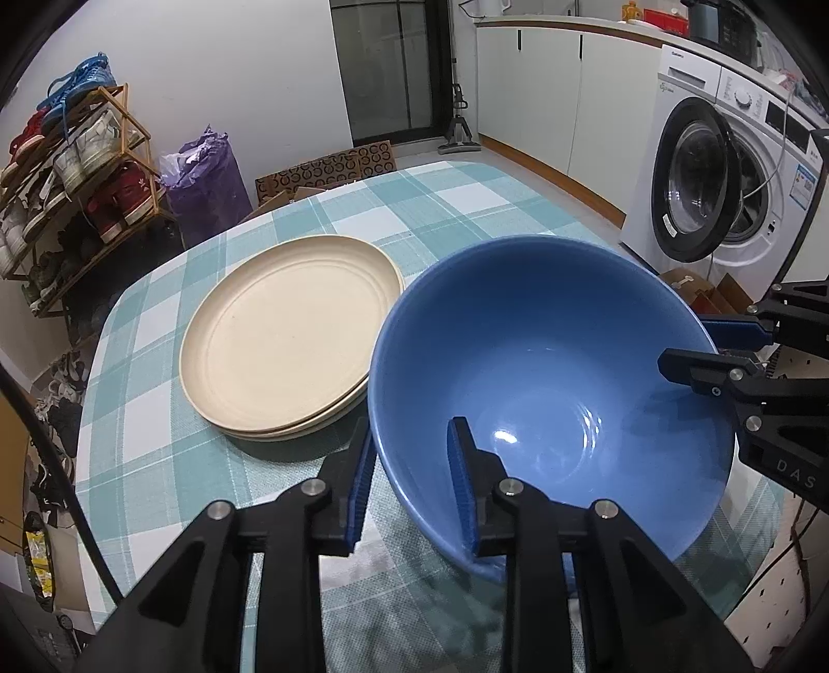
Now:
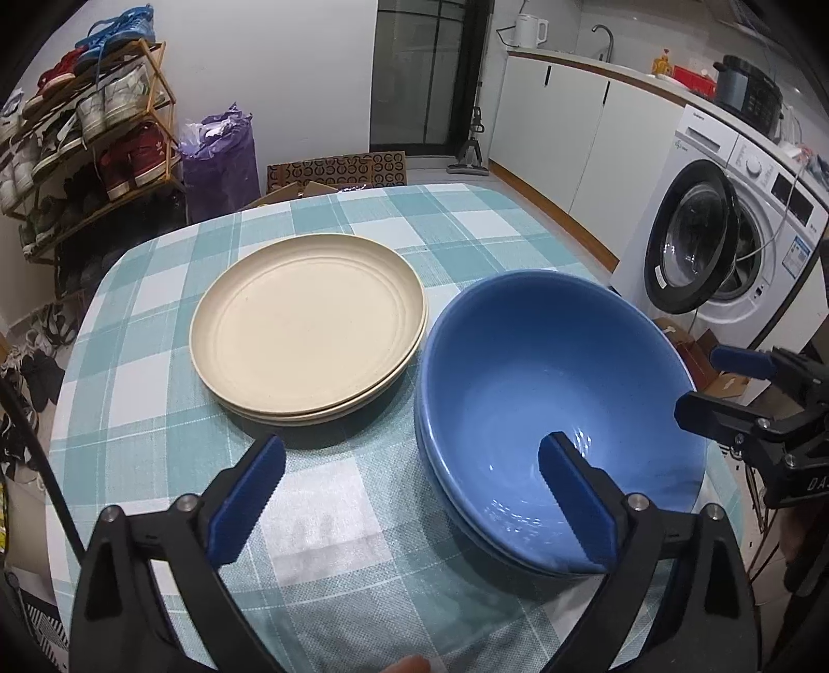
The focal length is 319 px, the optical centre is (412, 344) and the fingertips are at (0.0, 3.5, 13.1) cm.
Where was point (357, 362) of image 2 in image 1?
[343, 364]
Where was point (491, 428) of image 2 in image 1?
[483, 417]
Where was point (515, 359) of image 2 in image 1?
[497, 337]
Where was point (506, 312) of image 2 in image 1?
[482, 289]
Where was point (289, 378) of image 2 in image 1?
[278, 391]
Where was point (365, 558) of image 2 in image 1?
[367, 567]
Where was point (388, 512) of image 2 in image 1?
[387, 518]
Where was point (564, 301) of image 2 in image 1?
[542, 264]
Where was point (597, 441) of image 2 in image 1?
[608, 419]
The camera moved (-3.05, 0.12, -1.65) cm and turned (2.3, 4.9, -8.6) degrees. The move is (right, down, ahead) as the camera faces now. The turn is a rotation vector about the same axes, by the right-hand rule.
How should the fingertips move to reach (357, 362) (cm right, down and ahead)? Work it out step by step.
In image 1: (343, 364)
Lens distortion: small
With the camera's turn undone = (343, 364) rotated by (-2.3, -4.9, 8.6) degrees = (310, 365)
Disparity in x = 310 − 357 = -47 px
Pixels from centre = 310 − 412 = -102 px
Depth = (focal length × move right − pixels from centre × move ahead) ÷ disparity = (319 × (-3.05) − (-102) × (-1.65)) ÷ (-47) = (-972.95 − 168.3) ÷ (-47) = -1141.25 ÷ (-47) = 24.3 cm
Right of the camera = (x − centre x) × depth ÷ focal length = (357 − 412) × 24.3 ÷ 319 = -4.2 cm
Down from the camera = (y − centre y) × depth ÷ focal length = (362 − 344) × 24.3 ÷ 319 = 1.4 cm
Offset = (right, down, depth) − fingertips = (-4.2, 1.4, 24.3) − (0.0, 3.5, 13.1) = (-4.2, -2.1, 11.2) cm
Between the fingers? no
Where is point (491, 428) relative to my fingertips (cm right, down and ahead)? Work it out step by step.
In image 1: (483, 417)
Lens distortion: small
With the camera's turn undone = (483, 417) rotated by (-2.3, -4.9, 8.6) degrees = (443, 437)
Disparity in x = 443 − 491 = -48 px
Pixels from centre = 443 − 412 = 31 px
Depth = (focal length × move right − pixels from centre × move ahead) ÷ disparity = (319 × (-3.05) − 31 × (-1.65)) ÷ (-48) = (-972.95 − (-51.15)) ÷ (-48) = -921.8 ÷ (-48) = 19.2 cm
Right of the camera ≈ 5.0 cm
Down from the camera ≈ 5.3 cm
Offset = (right, down, depth) − fingertips = (5.0, 5.3, 19.2) − (0.0, 3.5, 13.1) = (5.0, 1.8, 6.1) cm
Between the fingers? no
